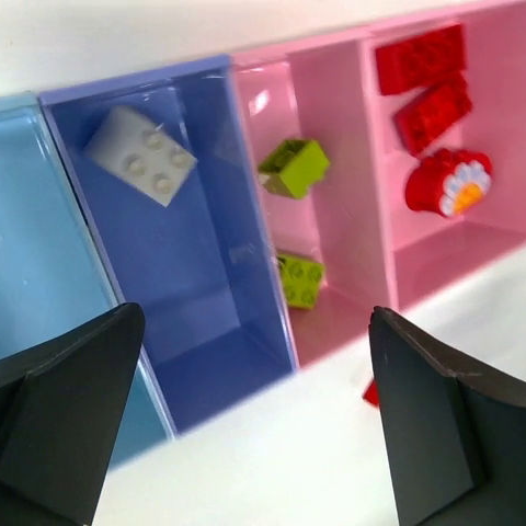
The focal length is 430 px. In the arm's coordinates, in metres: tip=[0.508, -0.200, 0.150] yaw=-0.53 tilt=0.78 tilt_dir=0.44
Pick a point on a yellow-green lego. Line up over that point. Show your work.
Yellow-green lego: at (300, 273)
Spot straight below the gripper: (154, 246)
Error right in the image ≈ 0.089 m
Error up in the image ≈ -0.023 m
Image right, in the arm's axes = (cos(yaw), sin(yaw)) = (cos(-0.53), sin(-0.53)) = (0.863, -0.506)
Image up, in the arm's axes = (-sin(yaw), cos(yaw)) = (0.506, 0.863)
Move = error right × image right + error up × image up = 0.089 × (0.863, -0.506) + (-0.023) × (0.506, 0.863) = (0.065, -0.065) m
Goal = tip + move = (0.508, -0.200) + (0.065, -0.065) = (0.573, -0.265) m
Length of the move = √(0.065² + (-0.065)²) = 0.092 m
Lined up already (within 0.02 m)? 0.092 ≥ 0.02, so no
